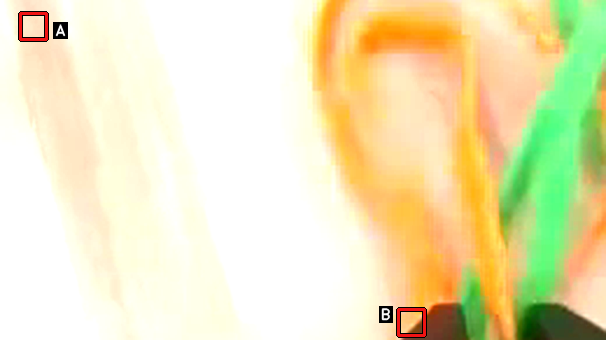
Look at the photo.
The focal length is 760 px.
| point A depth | 5.7 inches |
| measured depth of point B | 4.6 inches |
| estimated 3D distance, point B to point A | 3.4 inches |
